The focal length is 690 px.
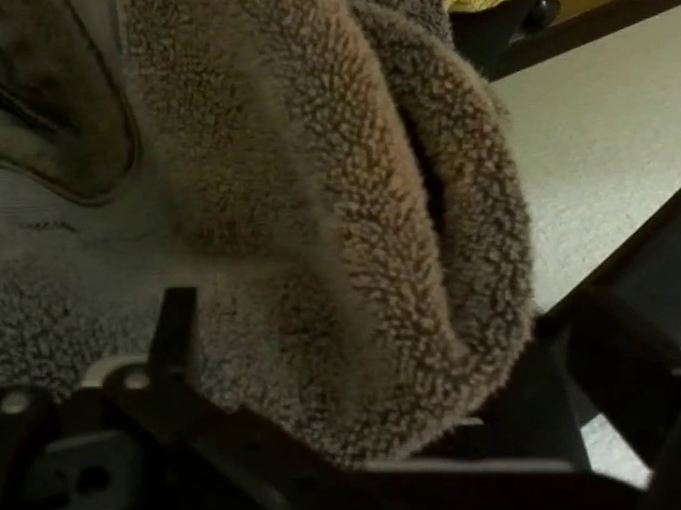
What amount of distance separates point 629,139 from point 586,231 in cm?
16.1

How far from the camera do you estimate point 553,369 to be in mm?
290

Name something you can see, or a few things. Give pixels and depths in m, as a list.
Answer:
- towel [261, 123]: 0.199 m

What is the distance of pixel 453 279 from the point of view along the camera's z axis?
7.26 inches

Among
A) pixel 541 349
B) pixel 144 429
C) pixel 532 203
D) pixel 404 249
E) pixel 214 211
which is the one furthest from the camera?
pixel 532 203

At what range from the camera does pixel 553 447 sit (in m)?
0.253

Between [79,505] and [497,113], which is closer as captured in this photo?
[79,505]

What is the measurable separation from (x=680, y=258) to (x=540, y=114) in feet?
1.671

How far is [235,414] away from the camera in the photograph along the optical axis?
0.098 metres

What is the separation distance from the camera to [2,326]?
18.6 centimetres

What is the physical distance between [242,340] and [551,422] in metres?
0.127

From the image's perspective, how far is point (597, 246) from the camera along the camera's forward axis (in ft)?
1.754

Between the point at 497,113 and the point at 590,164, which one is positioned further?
the point at 590,164

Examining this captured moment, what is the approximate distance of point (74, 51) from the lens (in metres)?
0.249

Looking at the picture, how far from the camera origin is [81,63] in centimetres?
25.2

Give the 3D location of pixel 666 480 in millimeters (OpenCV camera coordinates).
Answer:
(39, 27, 90)

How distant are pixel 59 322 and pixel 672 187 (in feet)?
1.670

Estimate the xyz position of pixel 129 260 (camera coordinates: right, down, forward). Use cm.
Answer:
(-7.1, 0.2, 22.4)
